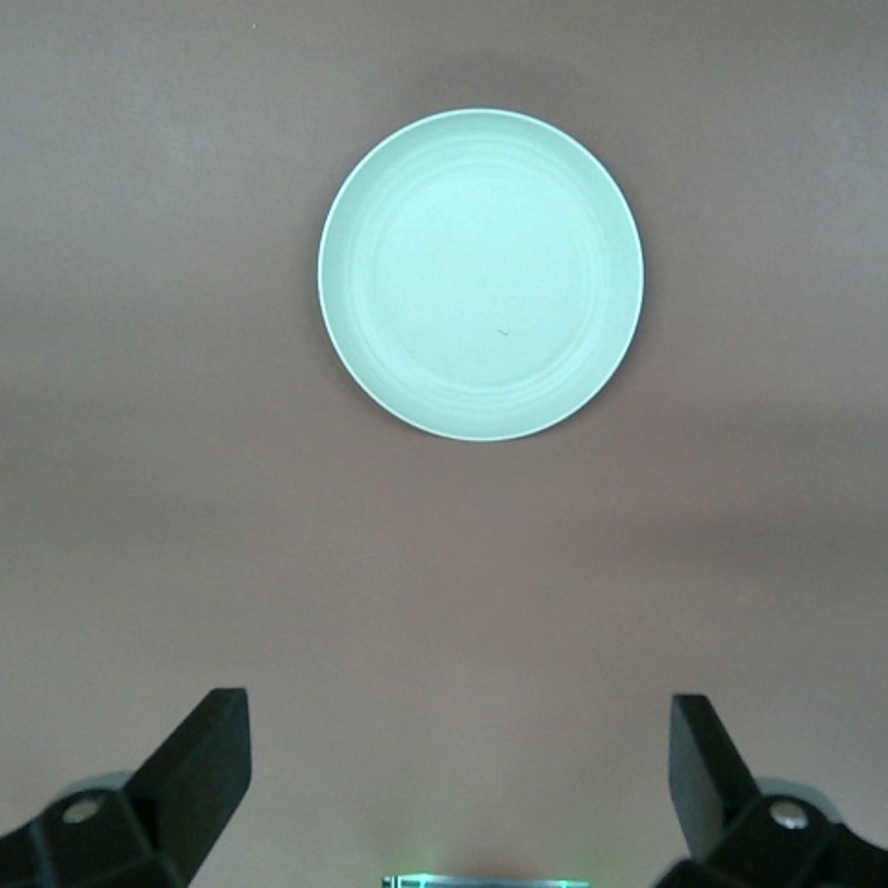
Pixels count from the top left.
Find the depth of the green plate at pixel (x=481, y=267). Report lengths in mm. Roughly is fine.
513 mm, roughly.

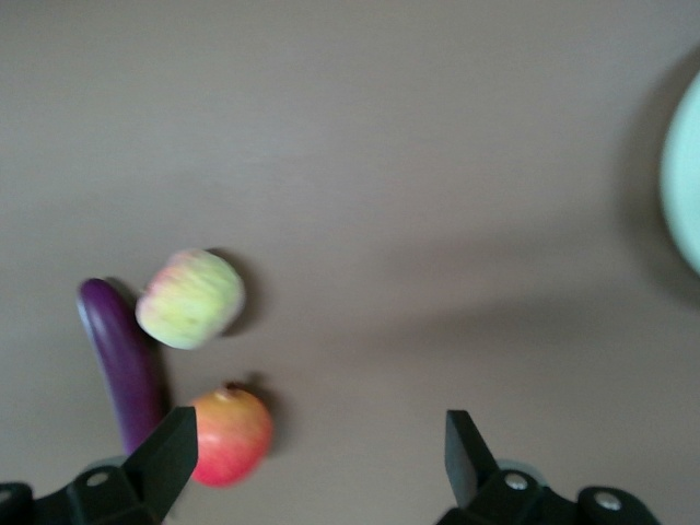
Find the depth of the pale yellow-green peach at pixel (x=193, y=298). Report lengths in mm. Roughly is fine.
314 mm, roughly.

